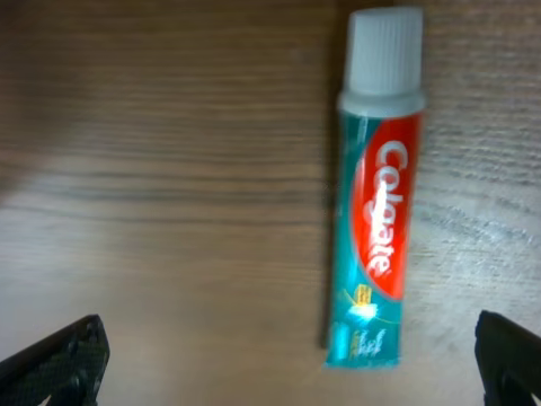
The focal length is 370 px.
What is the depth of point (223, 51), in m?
0.110
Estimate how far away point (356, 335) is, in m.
0.138
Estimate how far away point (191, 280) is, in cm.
16.0
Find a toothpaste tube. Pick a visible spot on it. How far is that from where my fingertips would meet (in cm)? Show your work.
Where the fingertips would meet: pixel (281, 336), depth ≈ 9.5 cm
Toothpaste tube: pixel (381, 96), depth ≈ 9.2 cm
Forward = object depth − fingertip depth = 9.2 − 9.5 = -0.3 cm
Right of the fingertips ≈ 2.5 cm
Down from the fingertips ≈ -6.1 cm
Total distance = √(forward² + right² + down²) = √((-0.3)² + 2.5² + (-6.1)²) = 6.6 cm
